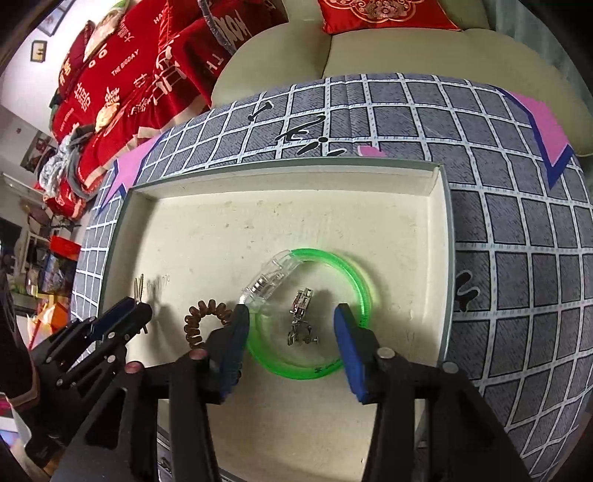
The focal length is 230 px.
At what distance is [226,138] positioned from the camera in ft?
0.70

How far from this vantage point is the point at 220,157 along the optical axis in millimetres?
205

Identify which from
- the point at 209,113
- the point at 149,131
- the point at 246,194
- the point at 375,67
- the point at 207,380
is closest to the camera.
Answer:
the point at 207,380

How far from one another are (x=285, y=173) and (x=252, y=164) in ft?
0.08

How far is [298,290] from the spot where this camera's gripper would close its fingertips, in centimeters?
1.9

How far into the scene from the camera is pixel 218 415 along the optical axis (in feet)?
0.45

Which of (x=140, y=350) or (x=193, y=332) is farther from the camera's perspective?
(x=140, y=350)

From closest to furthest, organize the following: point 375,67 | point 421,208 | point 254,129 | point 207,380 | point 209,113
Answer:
point 207,380 < point 421,208 < point 254,129 < point 209,113 < point 375,67

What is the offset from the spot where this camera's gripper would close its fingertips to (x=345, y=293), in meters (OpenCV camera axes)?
(0.032, -0.013, 0.002)

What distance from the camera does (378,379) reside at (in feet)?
0.22

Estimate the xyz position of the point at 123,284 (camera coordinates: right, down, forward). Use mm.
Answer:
(-189, 35, 207)

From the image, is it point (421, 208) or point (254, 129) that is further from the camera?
point (254, 129)

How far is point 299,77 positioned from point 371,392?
0.45 m

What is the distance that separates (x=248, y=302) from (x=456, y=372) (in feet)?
0.39

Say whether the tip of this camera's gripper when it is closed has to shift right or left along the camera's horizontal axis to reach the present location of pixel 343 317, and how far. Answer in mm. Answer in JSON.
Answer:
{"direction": "right", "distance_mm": 24}

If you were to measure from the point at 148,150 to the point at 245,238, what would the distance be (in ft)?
0.92

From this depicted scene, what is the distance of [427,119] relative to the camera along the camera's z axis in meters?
0.14

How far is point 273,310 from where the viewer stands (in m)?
0.14

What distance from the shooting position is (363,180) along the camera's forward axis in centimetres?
13.1

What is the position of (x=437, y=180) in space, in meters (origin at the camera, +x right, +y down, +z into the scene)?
(0.082, -0.041, 0.104)

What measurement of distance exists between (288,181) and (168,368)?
13.3cm

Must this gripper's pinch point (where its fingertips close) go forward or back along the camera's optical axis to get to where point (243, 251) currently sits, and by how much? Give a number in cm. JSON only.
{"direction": "forward", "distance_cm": 3.4}

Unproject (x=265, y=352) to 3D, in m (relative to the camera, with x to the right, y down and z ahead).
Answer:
(-0.015, 0.060, 0.130)

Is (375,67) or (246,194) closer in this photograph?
(246,194)

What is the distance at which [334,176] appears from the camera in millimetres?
135

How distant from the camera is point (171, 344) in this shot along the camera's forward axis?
16.7 cm

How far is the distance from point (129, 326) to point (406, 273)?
0.20m
